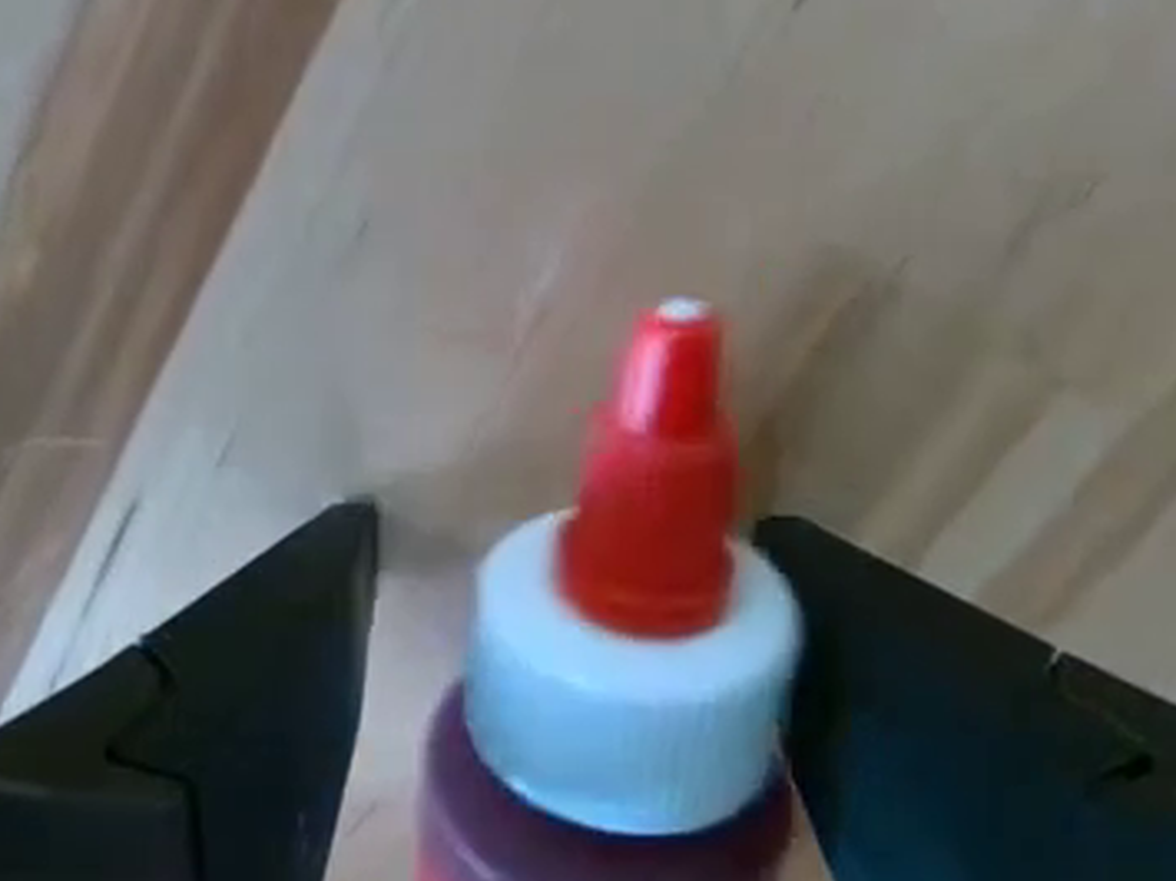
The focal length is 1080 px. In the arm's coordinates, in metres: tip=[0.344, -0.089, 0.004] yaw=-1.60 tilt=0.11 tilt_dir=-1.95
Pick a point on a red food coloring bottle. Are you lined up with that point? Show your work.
Red food coloring bottle: at (637, 690)
Spot straight below the gripper: (579, 569)
Error right in the image ≈ -0.001 m
Error up in the image ≈ 0.006 m (measured in the arm's xy plane; from this camera angle, the point appears below the landing spot)
Image right, in the arm's axes = (cos(yaw), sin(yaw)) = (cos(-1.60), sin(-1.60)) = (-0.029, -1.000)
Image up, in the arm's axes = (-sin(yaw), cos(yaw)) = (1.000, -0.029)
Move = error right × image right + error up × image up = -0.001 × (-0.029, -1.000) + 0.006 × (1.000, -0.029) = (0.006, 0.001) m
Target = tip + move = (0.344, -0.089) + (0.006, 0.001) = (0.350, -0.088) m
Length of the move = √(0.006² + 0.001²) = 0.006 m
Lined up (within 0.02 m)? 0.006 < 0.02, so yes
